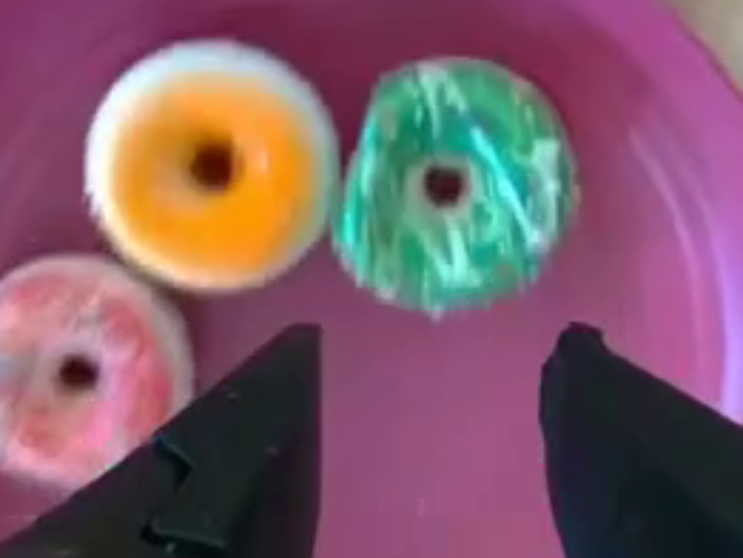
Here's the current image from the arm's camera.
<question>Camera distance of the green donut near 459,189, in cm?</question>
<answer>Its depth is about 18 centimetres.</answer>
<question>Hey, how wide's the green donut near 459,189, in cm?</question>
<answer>About 4 centimetres, judging by the image.</answer>
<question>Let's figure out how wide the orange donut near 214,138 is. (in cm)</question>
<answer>About 5 centimetres across.</answer>
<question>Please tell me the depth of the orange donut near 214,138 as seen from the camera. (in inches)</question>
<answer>Roughly 7 inches from the viewpoint.</answer>
